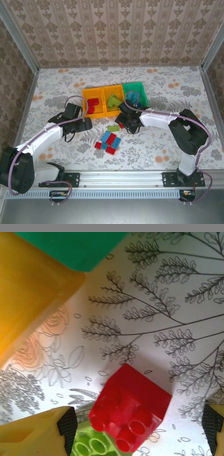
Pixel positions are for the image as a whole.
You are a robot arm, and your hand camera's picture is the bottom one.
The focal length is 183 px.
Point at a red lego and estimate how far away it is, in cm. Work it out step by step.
Position in the image: (129, 412)
Opposite edges: (110, 435), (149, 379)
Apparent span = sqrt((149 - 110)^2 + (435 - 379)^2) = 68 px
Actual span ≈ 3.6 cm
Depth = focal length * actual span / apparent span = 183 * 3.6 / 68 = 9.7 cm
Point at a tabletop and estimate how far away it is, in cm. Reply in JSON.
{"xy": [211, 325], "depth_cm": 7.8}
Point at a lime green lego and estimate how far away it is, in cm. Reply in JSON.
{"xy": [92, 445], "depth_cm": 11.7}
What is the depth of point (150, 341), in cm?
9.1
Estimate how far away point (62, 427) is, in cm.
7.8
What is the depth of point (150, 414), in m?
0.087
